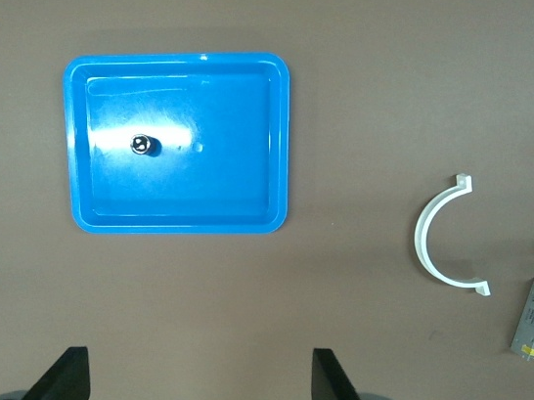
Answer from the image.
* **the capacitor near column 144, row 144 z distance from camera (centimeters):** 55.1
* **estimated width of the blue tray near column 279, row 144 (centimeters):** 33.4
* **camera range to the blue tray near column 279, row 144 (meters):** 0.566
